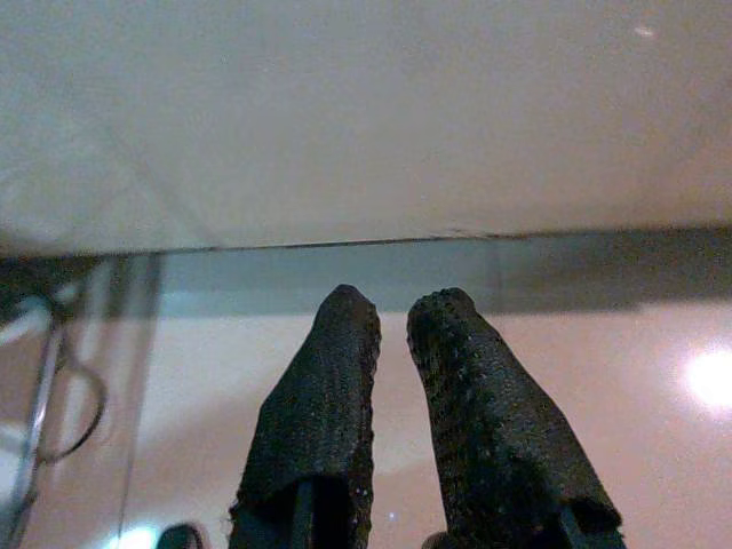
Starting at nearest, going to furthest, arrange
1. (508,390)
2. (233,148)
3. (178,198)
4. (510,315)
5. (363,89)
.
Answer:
1. (508,390)
2. (363,89)
3. (233,148)
4. (178,198)
5. (510,315)

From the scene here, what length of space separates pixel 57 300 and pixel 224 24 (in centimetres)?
68.0

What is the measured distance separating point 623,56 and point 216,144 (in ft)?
1.20

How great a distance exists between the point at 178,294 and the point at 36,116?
387 millimetres

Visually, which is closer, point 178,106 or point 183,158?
point 178,106

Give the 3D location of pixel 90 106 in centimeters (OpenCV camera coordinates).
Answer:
(-24.7, -14.8, 41.5)

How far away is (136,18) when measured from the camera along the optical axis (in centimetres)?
32.1

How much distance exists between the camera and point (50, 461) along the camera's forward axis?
0.70m

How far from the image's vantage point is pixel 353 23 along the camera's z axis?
31.9 centimetres

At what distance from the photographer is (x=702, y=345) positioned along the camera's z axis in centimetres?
64.6

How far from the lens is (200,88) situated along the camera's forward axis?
15.20 inches

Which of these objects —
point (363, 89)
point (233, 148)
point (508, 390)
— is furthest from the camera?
point (233, 148)

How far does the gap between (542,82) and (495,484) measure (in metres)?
0.38

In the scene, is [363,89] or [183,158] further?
[183,158]

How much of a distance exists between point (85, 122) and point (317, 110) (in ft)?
0.74

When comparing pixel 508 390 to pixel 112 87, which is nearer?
pixel 508 390

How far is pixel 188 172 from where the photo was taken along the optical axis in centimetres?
51.5

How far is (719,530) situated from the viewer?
57.4 centimetres

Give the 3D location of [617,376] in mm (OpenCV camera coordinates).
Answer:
(358, 150, 647)

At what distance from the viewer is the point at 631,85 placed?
369mm

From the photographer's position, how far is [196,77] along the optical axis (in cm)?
37.3

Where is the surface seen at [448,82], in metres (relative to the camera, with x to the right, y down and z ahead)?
(0.069, -0.152, 0.371)

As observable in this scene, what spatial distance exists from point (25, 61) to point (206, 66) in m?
0.14
